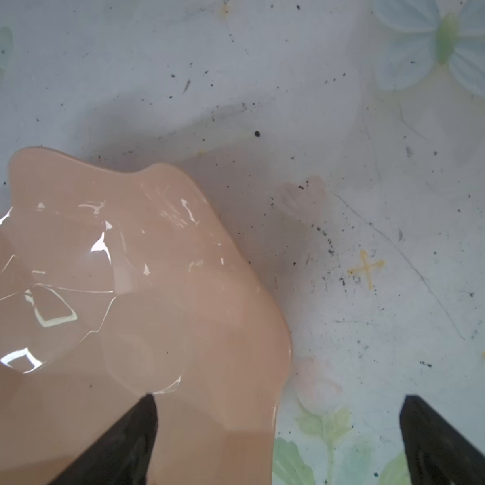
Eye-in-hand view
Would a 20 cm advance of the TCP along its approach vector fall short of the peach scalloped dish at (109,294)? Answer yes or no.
No
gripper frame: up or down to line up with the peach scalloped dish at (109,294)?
In the tool frame, pointing straight at the peach scalloped dish at (109,294) requires the gripper to move down.
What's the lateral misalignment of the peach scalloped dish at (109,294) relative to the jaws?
5.3 in left to line up with the peach scalloped dish at (109,294).
